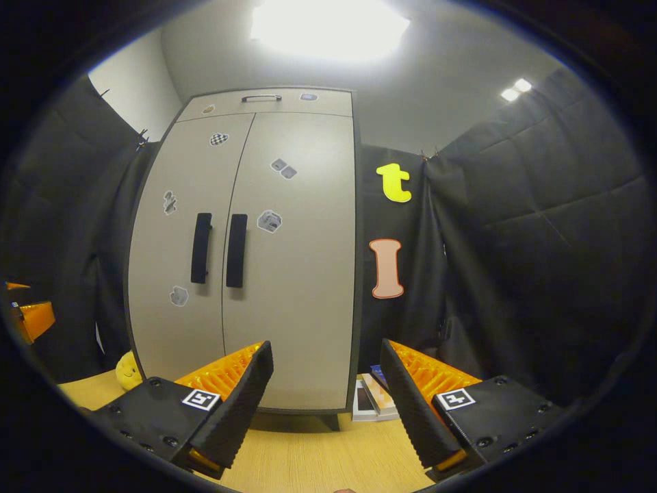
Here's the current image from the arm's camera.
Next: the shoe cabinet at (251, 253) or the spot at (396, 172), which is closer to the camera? shoe cabinet at (251, 253)
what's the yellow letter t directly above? a pinkish letter I
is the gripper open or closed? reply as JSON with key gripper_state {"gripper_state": "open"}
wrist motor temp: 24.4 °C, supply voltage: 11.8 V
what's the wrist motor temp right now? The wrist motor temp is 24.4 °C.
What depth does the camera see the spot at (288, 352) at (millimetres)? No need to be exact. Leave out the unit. 356
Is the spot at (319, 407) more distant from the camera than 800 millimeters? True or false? False
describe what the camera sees A two-door pale cabinet with stickers and dark handles stands on a light wood surface in front of black curtains, with two letter shapes hanging to its right and black and orange gripper fingers in the foreground.
